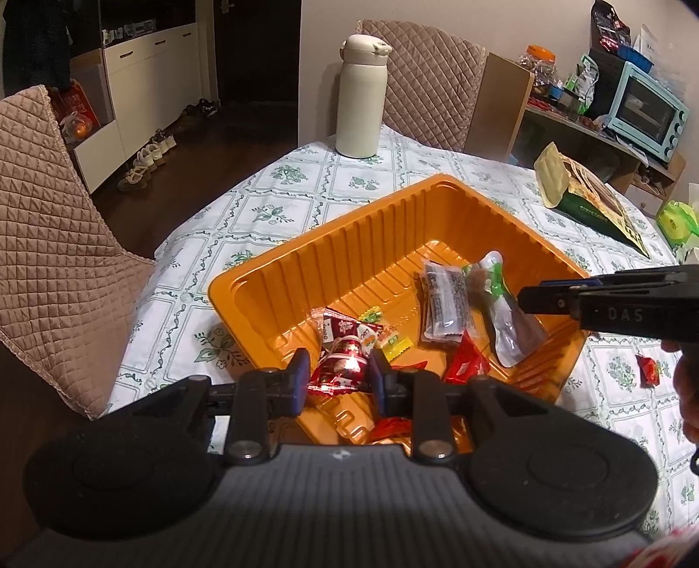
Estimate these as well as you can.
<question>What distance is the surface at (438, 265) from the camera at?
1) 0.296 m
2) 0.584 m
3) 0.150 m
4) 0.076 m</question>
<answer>1</answer>
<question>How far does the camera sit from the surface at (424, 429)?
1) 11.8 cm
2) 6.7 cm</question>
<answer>2</answer>
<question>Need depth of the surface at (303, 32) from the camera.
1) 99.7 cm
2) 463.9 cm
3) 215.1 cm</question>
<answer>1</answer>
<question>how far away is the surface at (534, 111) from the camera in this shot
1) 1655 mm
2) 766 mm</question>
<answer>2</answer>
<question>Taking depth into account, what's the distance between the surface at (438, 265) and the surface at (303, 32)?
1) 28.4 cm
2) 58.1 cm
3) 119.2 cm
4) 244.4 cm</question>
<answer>3</answer>
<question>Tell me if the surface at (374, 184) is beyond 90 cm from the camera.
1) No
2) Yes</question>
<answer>1</answer>
